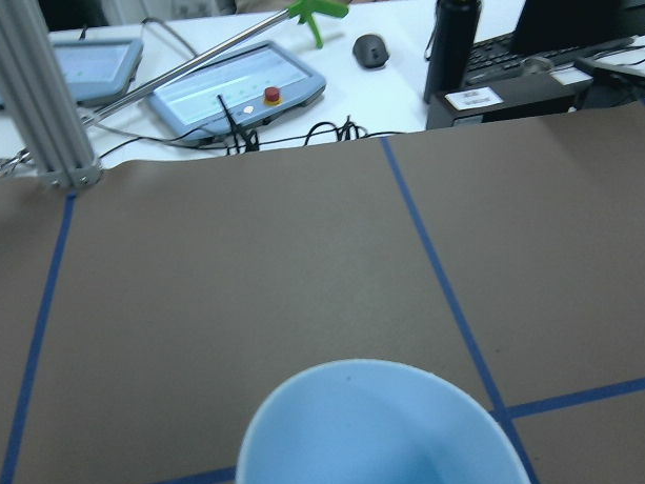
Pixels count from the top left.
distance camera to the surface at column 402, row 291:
49 cm
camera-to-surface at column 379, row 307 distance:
48 cm
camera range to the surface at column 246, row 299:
48 cm
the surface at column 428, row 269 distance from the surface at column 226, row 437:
26 cm
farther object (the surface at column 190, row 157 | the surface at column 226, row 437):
the surface at column 190, row 157
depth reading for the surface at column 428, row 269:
51 cm
